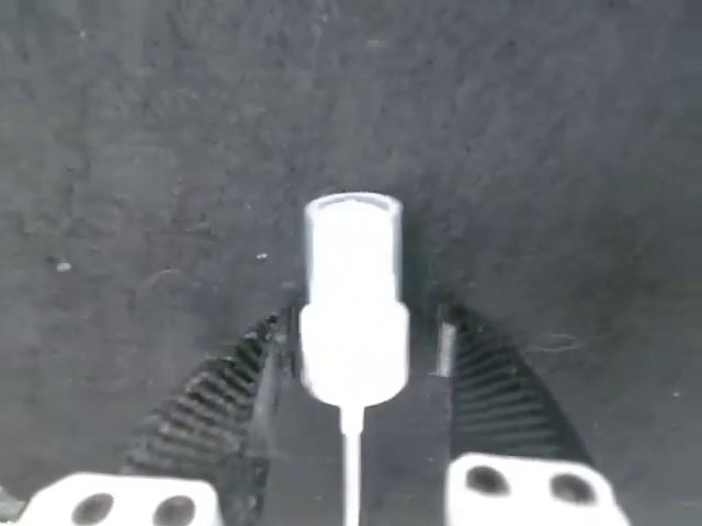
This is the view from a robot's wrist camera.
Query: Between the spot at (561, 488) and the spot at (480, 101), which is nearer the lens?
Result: the spot at (561, 488)
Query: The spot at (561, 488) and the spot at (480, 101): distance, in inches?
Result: approximately 2.6in
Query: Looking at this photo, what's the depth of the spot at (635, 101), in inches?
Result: approximately 3.6in
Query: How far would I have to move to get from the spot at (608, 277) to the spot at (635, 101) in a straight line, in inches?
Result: approximately 1.5in
